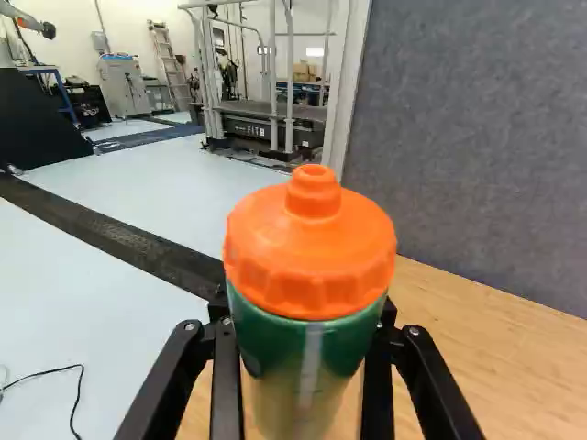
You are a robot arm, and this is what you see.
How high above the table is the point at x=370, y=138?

215 millimeters

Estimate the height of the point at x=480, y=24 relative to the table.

373 millimeters

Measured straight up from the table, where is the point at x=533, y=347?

0 millimeters

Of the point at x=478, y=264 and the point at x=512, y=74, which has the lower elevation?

The point at x=478, y=264

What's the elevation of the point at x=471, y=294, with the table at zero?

0 millimeters

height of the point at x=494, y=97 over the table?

292 millimeters

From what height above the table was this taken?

294 millimeters

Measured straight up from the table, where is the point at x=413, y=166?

181 millimeters

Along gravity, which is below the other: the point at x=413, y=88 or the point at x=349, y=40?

The point at x=413, y=88

